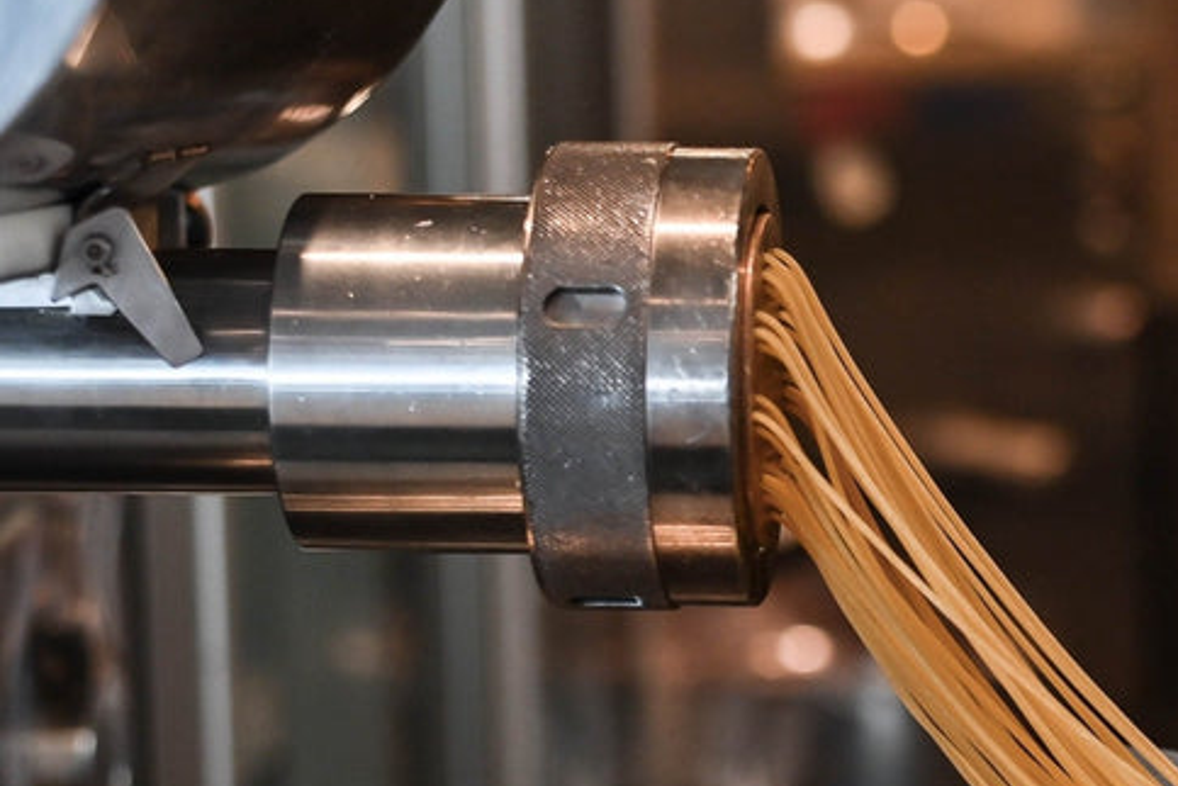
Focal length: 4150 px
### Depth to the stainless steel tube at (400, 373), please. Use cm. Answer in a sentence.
The estimated depth of the stainless steel tube at (400, 373) from the camera is 119.2 cm.

